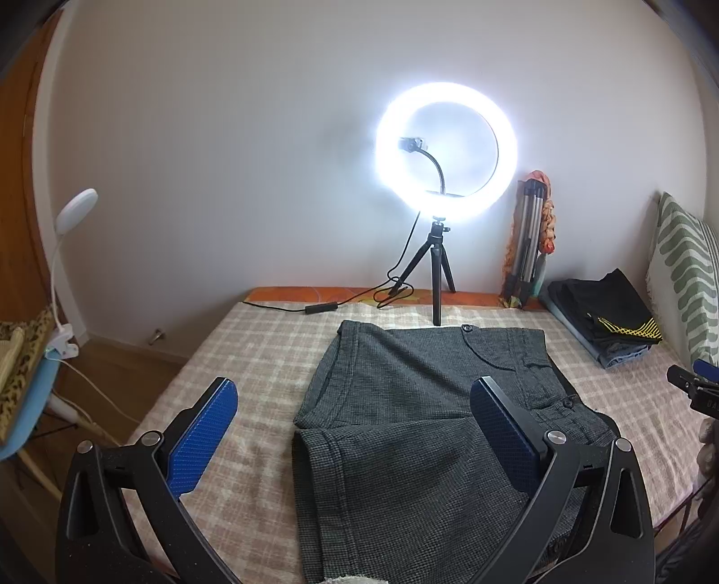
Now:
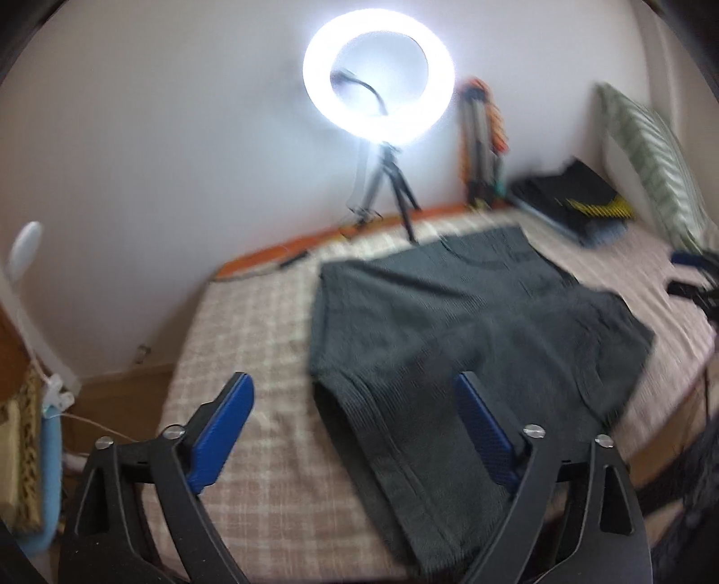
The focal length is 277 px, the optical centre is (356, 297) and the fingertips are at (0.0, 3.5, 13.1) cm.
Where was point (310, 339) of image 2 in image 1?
[309, 390]
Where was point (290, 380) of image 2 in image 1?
[278, 421]
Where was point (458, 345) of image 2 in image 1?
[438, 438]
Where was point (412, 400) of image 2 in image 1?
[377, 476]
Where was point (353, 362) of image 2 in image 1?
[337, 425]
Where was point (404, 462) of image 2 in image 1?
[349, 525]
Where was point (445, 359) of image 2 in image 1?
[421, 449]
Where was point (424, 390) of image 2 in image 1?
[391, 472]
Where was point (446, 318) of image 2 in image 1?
[438, 409]
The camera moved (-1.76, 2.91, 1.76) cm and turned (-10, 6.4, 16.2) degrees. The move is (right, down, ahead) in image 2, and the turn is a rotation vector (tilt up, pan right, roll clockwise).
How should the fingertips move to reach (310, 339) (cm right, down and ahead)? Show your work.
Same point in image 1: (309, 390)
Lens distortion: too large to triangulate
Depth by eye: about 34.5 cm
Right of the camera = (x - centre x) * depth / focal length = (310 - 356) * 34.5 / 277 = -5.7 cm
Down from the camera = (y - centre y) * depth / focal length = (339 - 297) * 34.5 / 277 = 5.2 cm
From the fingertips = (right, down, depth) - fingertips = (-5.7, 5.2, 34.5) - (0.0, 3.5, 13.1) = (-5.7, 1.7, 21.4) cm
Is that point where the fingertips would close? no
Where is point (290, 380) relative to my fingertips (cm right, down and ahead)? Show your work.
Same point in image 1: (278, 421)
Lens distortion: too large to triangulate
Depth by eye: about 32.7 cm
Right of the camera: about -8.1 cm
Down from the camera: about 10.3 cm
From the fingertips = (right, down, depth) - fingertips = (-8.1, 10.3, 32.7) - (0.0, 3.5, 13.1) = (-8.1, 6.8, 19.6) cm
Is that point where the fingertips would close? no
